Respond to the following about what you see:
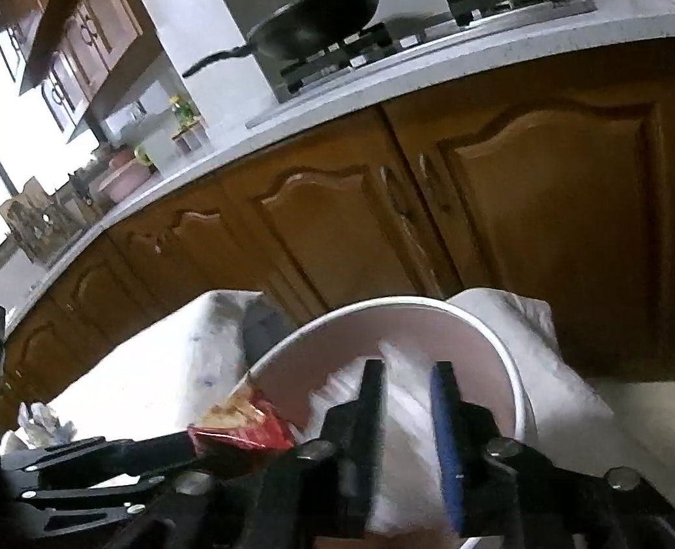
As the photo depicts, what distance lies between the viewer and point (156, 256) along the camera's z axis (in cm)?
133.3

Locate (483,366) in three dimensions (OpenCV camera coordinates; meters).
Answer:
(0.085, 0.055, 0.220)

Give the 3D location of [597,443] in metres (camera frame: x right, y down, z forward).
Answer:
(0.251, 0.172, 0.310)

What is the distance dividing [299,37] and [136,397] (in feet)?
2.58

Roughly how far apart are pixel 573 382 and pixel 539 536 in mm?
411

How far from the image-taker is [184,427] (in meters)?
0.31

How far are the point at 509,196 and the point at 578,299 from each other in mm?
247

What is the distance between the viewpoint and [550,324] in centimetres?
58.9

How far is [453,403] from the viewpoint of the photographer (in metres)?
0.10

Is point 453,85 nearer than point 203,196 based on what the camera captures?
Yes

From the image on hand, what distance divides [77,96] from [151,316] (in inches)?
42.69

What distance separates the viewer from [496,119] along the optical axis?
0.50 meters

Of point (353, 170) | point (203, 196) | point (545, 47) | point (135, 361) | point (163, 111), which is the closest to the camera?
point (545, 47)

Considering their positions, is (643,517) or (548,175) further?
(548,175)

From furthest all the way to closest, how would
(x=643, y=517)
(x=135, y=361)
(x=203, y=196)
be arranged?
(x=203, y=196) → (x=135, y=361) → (x=643, y=517)

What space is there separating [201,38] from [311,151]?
2.211ft

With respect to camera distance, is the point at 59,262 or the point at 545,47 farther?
the point at 59,262

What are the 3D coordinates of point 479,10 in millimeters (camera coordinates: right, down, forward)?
(242, -486, 581)

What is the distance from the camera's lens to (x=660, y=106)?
352 millimetres

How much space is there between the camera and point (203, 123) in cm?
127.8

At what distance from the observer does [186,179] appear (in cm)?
92.6

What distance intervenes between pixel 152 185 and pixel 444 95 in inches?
40.08

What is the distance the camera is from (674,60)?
301mm
